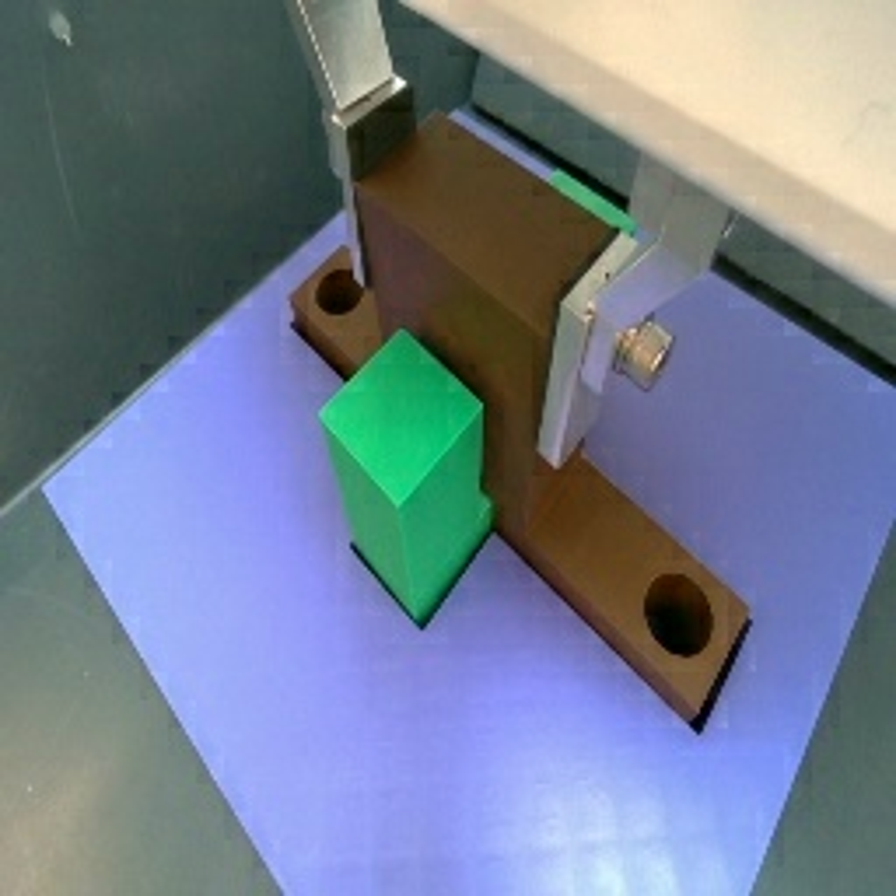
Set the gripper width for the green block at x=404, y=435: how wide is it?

I'd put it at 6.1cm.

